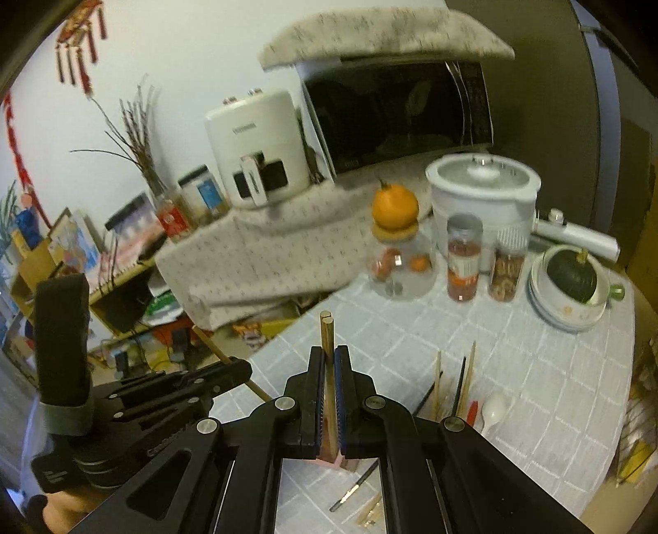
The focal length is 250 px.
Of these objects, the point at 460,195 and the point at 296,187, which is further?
the point at 296,187

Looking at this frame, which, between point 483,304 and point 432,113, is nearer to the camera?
point 483,304

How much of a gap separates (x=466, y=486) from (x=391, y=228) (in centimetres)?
38.6

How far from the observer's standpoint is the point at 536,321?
32.1 centimetres

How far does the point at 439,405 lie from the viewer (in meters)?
0.29

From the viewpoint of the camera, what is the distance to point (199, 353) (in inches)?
34.25

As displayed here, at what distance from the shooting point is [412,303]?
0.44m

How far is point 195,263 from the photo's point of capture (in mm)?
652

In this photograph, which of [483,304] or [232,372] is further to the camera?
[483,304]

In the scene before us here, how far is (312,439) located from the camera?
6.5 cm

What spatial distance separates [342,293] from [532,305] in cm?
37.6

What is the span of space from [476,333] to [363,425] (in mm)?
360

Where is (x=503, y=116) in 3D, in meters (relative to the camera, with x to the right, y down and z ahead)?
(0.546, -0.544, 0.516)

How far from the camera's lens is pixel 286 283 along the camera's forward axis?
0.69 meters

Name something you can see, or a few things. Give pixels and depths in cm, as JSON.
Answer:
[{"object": "grey checked tablecloth", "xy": [535, 370], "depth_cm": 27.0}, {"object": "air fryer", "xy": [259, 160], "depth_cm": 51.9}, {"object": "microwave", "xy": [395, 115], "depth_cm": 44.2}, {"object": "white pot", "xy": [481, 193], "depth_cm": 32.3}, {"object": "white spoon", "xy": [494, 409], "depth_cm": 26.1}, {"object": "red utensil", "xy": [473, 411], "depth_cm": 27.1}]

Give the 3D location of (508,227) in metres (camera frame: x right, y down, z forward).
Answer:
(0.294, -0.101, 0.335)

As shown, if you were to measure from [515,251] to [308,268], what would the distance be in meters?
0.51

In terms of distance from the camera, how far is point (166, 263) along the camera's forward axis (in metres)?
0.63
